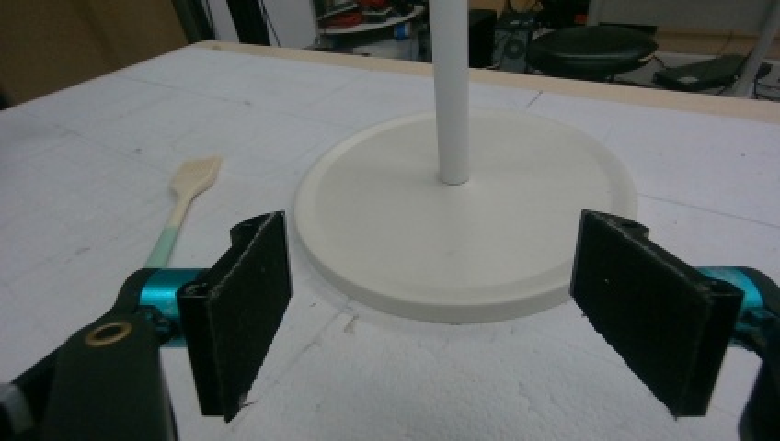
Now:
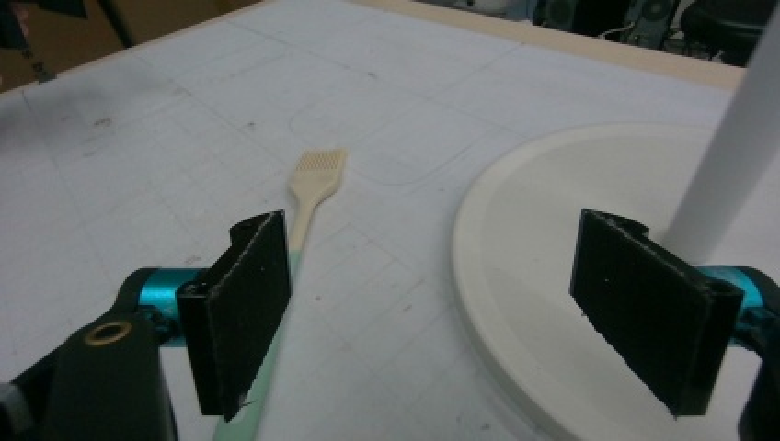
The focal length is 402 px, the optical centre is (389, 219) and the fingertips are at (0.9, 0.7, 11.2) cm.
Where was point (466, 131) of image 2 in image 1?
[319, 133]
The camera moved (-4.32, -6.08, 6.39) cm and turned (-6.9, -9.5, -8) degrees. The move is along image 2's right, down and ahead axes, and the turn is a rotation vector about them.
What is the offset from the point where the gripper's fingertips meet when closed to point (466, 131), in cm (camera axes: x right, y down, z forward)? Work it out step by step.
In image 1: (319, 133)
Lens distortion: small
Corrected for the turn = (319, 133) rotated by (6.9, 9.5, 8) degrees = (401, 78)
Disparity in x = 401 - 466 = -65 px
Pixels from centre = 401 - 389 = 12 px
Depth = (focal length * move right - pixels from centre * move ahead) / disparity = (402 * (-4.32) - 12 * 6.39) / (-65) = (-1736.64 - 76.68) / (-65) = -1813.32 / (-65) = 27.9 cm
Right of the camera = (x - centre x) * depth / focal length = (466 - 389) * 27.9 / 402 = 5.3 cm
Down from the camera = (y - centre y) * depth / focal length = (131 - 219) * 27.9 / 402 = -6.1 cm
Offset = (right, down, depth) - fingertips = (5.3, -6.1, 27.9) - (0.9, 0.7, 11.2) = (4.4, -6.8, 16.7) cm
Is that point where the fingertips would close? no
